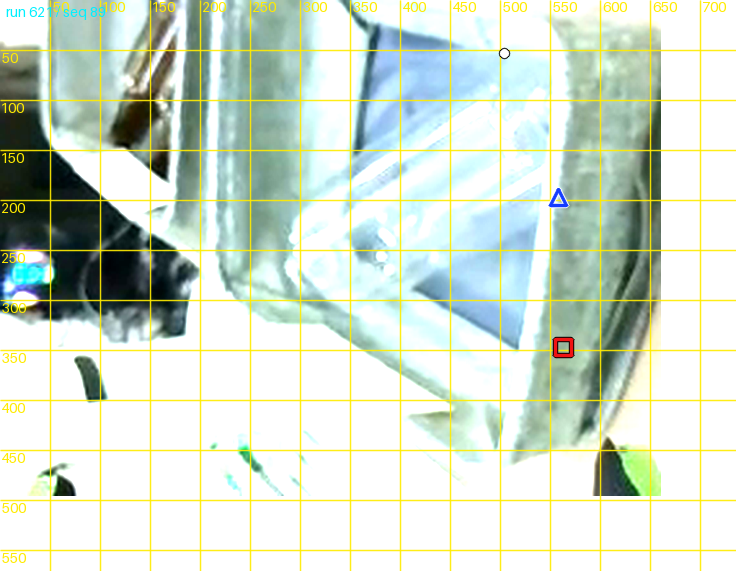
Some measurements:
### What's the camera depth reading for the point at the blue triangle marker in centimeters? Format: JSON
{"value_cm": 37.7}

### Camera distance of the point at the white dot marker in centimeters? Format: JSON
{"value_cm": 52.5}

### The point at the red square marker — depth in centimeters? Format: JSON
{"value_cm": 42.2}

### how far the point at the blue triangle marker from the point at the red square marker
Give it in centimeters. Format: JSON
{"value_cm": 8.1}

